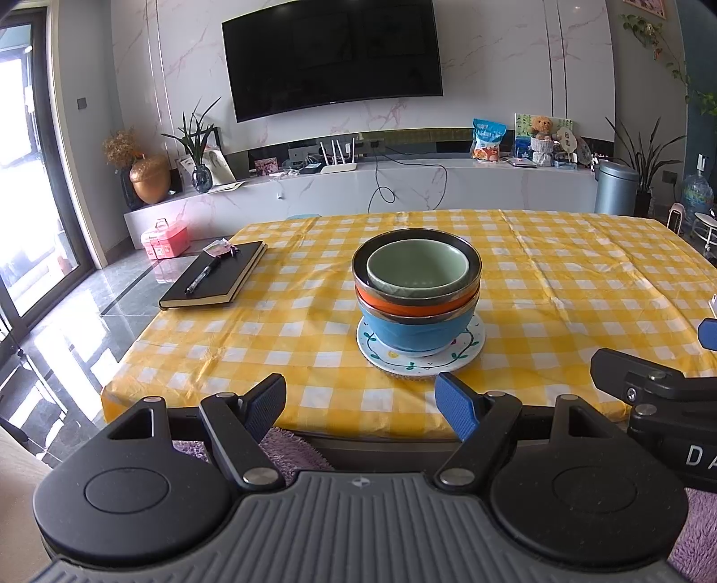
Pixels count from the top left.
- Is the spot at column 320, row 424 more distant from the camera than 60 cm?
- No
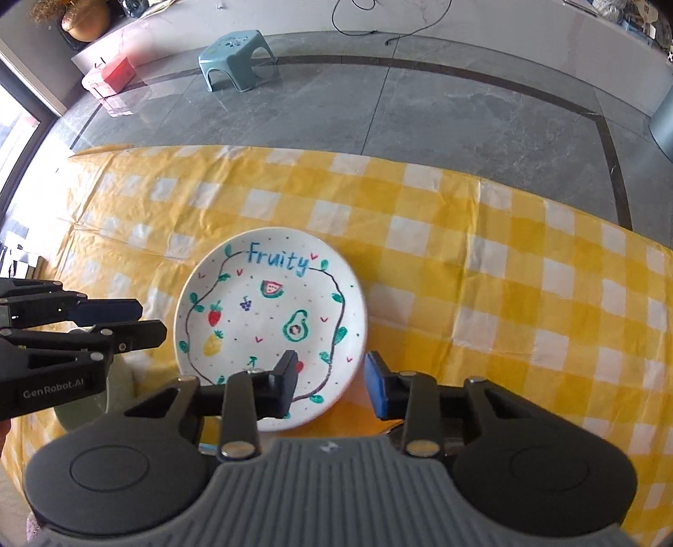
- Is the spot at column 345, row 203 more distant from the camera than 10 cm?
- Yes
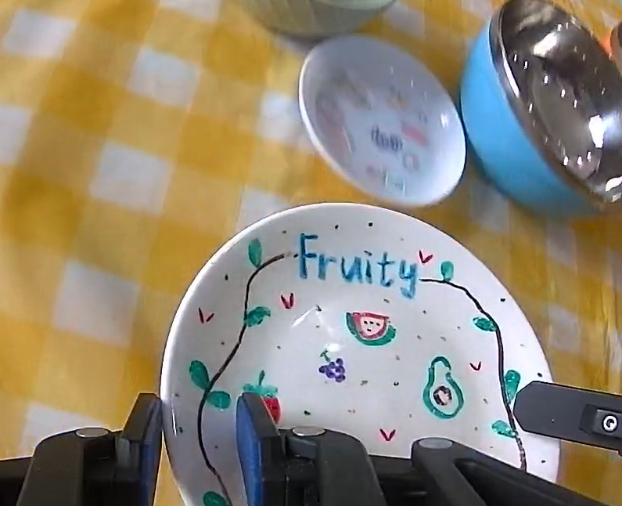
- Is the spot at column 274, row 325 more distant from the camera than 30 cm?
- No
